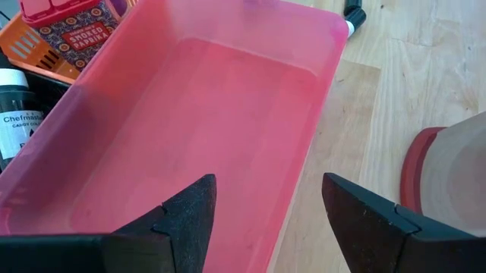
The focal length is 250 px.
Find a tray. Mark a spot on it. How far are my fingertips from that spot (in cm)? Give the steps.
Where the fingertips would meet: at (267, 182), depth ≈ 11.0 cm
Tray: at (228, 114), depth ≈ 24.7 cm
Ahead = object depth − fingertip depth = 24.7 − 11.0 = 13.7 cm
Right of the fingertips ≈ -2.7 cm
Down from the fingertips ≈ -4.4 cm
Straight-line distance = √(ahead² + right² + down²) = √(13.7² + (-2.7)² + (-4.4)²) = 14.6 cm
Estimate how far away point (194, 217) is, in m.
0.074
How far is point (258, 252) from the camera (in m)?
0.197
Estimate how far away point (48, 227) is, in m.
0.201
